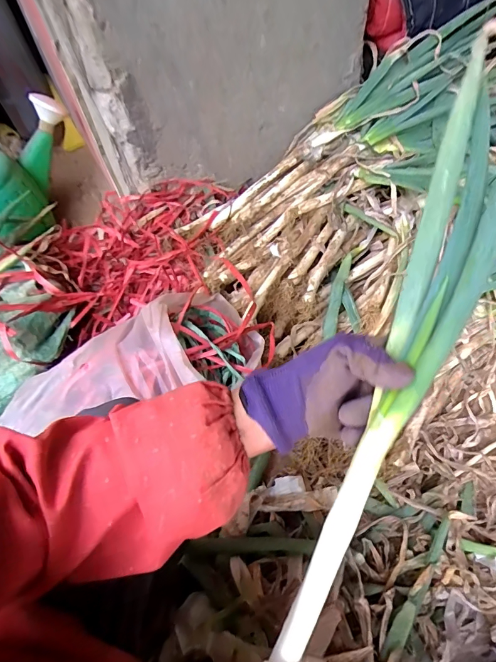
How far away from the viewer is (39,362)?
796 millimetres

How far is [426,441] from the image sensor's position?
659 mm

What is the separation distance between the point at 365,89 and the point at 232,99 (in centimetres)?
30.5

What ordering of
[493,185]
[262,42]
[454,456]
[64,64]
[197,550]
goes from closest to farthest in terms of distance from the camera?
[493,185] < [197,550] < [454,456] < [262,42] < [64,64]

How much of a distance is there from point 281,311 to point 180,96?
1.638 ft

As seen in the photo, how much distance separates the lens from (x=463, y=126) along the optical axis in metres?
0.274

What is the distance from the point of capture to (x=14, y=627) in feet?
1.015

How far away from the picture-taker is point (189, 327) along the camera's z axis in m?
0.649

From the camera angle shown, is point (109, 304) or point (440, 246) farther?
point (109, 304)

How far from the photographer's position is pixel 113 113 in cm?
88.3

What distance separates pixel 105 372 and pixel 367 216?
580mm

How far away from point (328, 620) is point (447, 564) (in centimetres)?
20.7

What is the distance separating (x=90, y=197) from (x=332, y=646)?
4.188 feet

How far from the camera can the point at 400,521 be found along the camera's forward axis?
58.3 cm

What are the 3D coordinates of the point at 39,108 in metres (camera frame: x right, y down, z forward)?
(-0.498, -0.537, 1.091)

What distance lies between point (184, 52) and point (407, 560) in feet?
3.201

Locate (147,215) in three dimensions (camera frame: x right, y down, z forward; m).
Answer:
(-0.238, -0.278, 1.037)

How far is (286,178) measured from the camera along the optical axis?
2.965 ft

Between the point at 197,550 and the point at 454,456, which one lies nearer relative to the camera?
the point at 197,550

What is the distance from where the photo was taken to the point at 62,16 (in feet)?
2.683

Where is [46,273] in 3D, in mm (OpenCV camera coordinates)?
(-421, -113, 916)

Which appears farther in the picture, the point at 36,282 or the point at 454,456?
the point at 36,282

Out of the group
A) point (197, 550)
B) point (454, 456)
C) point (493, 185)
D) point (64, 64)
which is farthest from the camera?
point (64, 64)
